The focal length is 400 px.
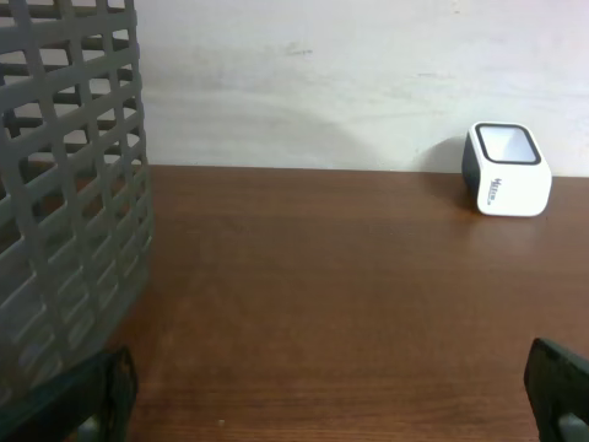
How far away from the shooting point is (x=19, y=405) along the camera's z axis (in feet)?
0.231

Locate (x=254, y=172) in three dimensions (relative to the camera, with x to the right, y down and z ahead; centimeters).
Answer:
(-5.9, -7.4, 61.8)

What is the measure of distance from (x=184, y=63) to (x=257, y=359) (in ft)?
1.453

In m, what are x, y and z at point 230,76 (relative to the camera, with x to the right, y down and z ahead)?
(-0.090, -0.206, 0.581)

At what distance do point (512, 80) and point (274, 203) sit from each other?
0.377 meters

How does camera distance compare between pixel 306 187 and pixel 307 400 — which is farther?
pixel 306 187

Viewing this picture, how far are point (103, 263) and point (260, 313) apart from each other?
130 mm

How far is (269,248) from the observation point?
1.439 feet

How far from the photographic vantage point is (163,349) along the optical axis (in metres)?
0.321

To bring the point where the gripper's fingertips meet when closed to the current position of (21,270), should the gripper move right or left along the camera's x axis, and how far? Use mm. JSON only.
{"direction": "left", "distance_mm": 143}

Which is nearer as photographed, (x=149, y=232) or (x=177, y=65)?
(x=149, y=232)

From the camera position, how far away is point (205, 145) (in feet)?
2.096

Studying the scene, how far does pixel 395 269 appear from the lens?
0.398m

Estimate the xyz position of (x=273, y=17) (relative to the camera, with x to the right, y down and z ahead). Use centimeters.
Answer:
(-2.7, -27.0, 53.4)

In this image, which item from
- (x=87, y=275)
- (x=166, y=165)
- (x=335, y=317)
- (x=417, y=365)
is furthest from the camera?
(x=166, y=165)

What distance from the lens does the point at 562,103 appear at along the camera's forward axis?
539mm

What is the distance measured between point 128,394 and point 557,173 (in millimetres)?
684

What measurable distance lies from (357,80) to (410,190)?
0.175 m

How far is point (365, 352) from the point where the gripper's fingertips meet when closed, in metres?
0.230

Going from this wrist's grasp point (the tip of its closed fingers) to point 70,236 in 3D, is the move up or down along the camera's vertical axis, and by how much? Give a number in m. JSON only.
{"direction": "up", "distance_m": 0.025}

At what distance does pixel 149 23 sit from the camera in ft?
1.826

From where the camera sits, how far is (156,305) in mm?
365

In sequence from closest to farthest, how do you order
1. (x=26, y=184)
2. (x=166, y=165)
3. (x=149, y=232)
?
(x=26, y=184) → (x=149, y=232) → (x=166, y=165)

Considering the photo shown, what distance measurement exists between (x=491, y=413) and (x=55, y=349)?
0.918 feet

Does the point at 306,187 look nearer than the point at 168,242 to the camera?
No

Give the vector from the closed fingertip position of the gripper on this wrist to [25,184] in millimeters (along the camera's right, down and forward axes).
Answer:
(-137, -51, 109)

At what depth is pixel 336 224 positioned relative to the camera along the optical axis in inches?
18.89
